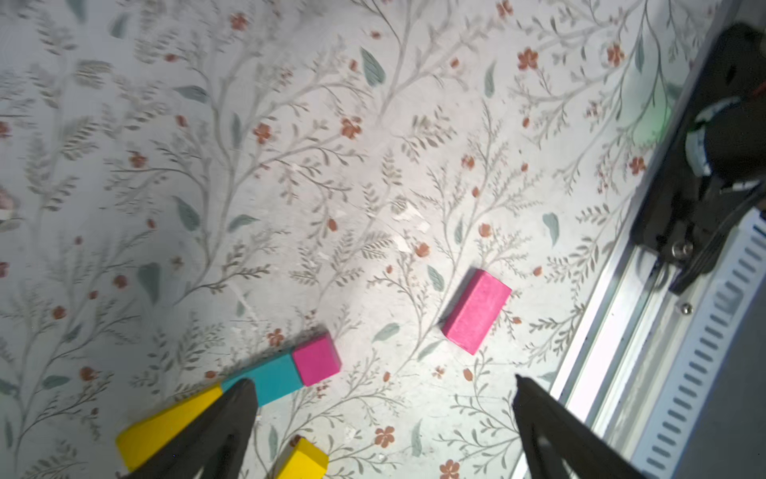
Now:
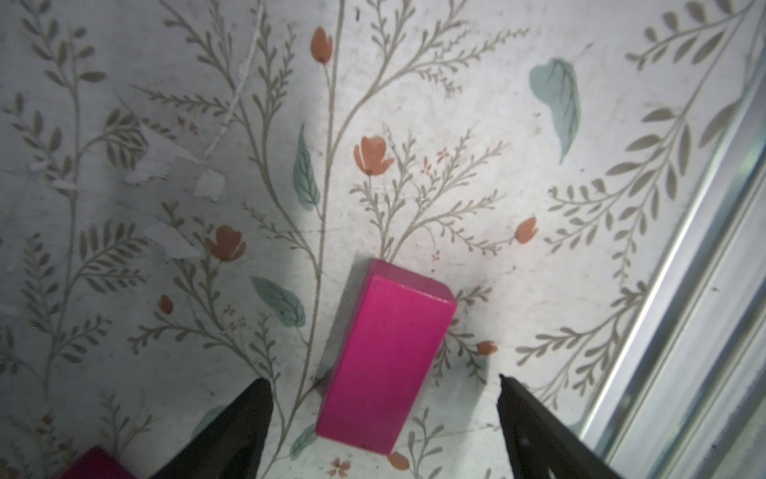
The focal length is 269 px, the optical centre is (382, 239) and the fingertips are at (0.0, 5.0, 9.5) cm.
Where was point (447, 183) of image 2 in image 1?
[510, 246]
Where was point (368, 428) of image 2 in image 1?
[466, 340]
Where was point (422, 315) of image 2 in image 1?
[494, 295]
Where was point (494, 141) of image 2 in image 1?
[528, 235]
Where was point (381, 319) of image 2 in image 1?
[478, 293]
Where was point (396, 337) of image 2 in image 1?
[482, 303]
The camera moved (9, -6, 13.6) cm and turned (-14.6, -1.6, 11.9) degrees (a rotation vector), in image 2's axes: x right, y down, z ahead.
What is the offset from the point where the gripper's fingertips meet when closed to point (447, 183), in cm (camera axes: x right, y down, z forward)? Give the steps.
Same point in image 1: (510, 246)
Lens distortion: small
Corrected for the turn = (510, 246) rotated by (14.6, 1.6, -11.9) degrees = (516, 147)
Shift in x = 516 - 447 = 69 px
Pixels from centre = 516 - 382 = 134 px
Depth = (focal length * move right - pixels from centre * move ahead) / shift = (269 * 9 - 134 * 13.6) / 69 = (2421 - 1822.4) / 69 = 598.6 / 69 = 8.7 cm
Right of the camera = (x - centre x) * depth / focal length = (447 - 382) * 8.7 / 269 = 2.1 cm
Down from the camera = (y - centre y) * depth / focal length = (183 - 239) * 8.7 / 269 = -1.8 cm
From the fingertips = (right, down, depth) - fingertips = (2.1, -1.8, 8.7) - (0.0, 5.0, 9.5) = (2.1, -6.8, -0.8) cm
Between the fingers? no
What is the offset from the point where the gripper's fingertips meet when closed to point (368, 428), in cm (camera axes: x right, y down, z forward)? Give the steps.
Same point in image 1: (466, 340)
Lens distortion: small
Corrected for the turn = (466, 340) rotated by (14.6, 1.6, -11.9) degrees = (481, 249)
Shift in y = 249 - 428 = -179 px
Pixels from centre = 249 - 239 = 10 px
Depth = (focal length * move down - pixels from centre * move ahead) / shift = (269 * (-6) - 10 * 13.6) / (-179) = (-1614 - 136) / (-179) = -1750 / (-179) = 9.8 cm
Right of the camera ≈ -0.5 cm
Down from the camera ≈ 6.5 cm
From the fingertips = (right, down, depth) - fingertips = (-0.5, 6.5, 9.8) - (0.0, 5.0, 9.5) = (-0.5, 1.5, 0.3) cm
Between the fingers? maybe
